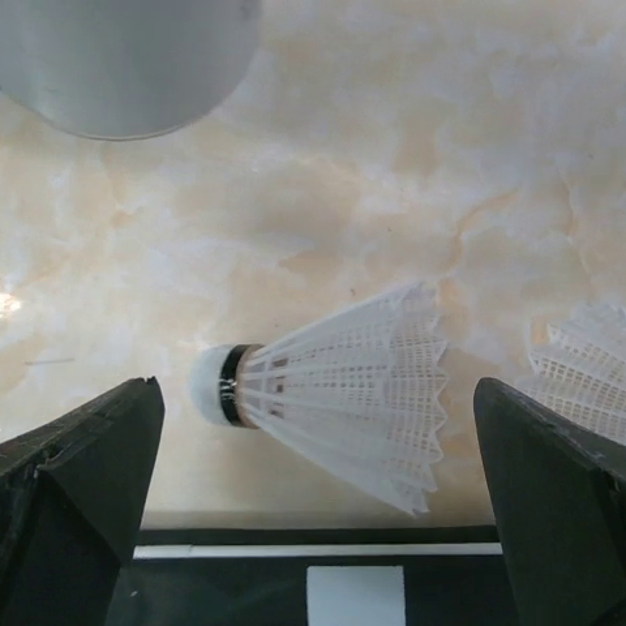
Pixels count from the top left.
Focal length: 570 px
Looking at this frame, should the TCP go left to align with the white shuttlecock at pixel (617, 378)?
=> no
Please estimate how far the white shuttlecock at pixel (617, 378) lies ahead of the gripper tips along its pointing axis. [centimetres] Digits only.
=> 2
